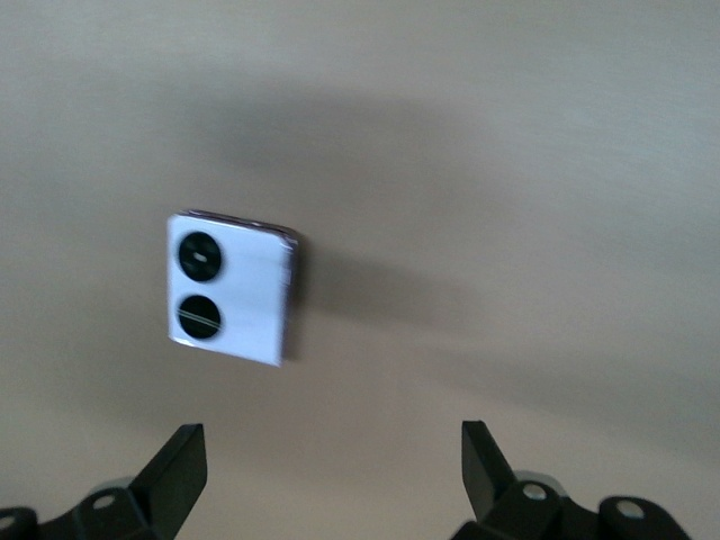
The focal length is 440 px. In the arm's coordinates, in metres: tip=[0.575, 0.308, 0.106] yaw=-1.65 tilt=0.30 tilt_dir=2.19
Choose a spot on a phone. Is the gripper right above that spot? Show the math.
Phone: at (231, 290)
Where the gripper would land: (384, 317)
Gap right in the image ≈ -0.087 m
Gap up in the image ≈ 0.019 m
Image right, in the arm's axes = (cos(yaw), sin(yaw)) = (cos(-1.65), sin(-1.65)) = (-0.079, -0.997)
Image up, in the arm's axes = (-sin(yaw), cos(yaw)) = (0.997, -0.079)
Move = gap right · image right + gap up · image up = -0.087 · (-0.079, -0.997) + 0.019 · (0.997, -0.079) = (0.026, 0.085) m
Target = tip + move = (0.575, 0.308) + (0.026, 0.085) = (0.601, 0.393) m
Length of the move = √(0.026² + 0.085²) = 0.089 m
Lined up (within 0.02 m)? 0.089 ≥ 0.02, so no
